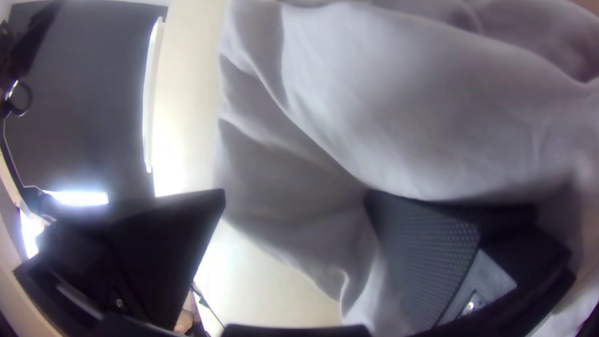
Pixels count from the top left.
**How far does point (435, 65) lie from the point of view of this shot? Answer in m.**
Approximately 0.068 m.

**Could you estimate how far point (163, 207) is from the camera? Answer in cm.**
Approximately 6.3 cm.

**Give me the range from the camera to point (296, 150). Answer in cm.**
Approximately 13.1 cm.

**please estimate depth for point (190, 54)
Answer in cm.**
Approximately 29.7 cm.

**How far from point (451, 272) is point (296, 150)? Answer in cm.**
Approximately 10.1 cm.

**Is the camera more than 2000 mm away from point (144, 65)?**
No.

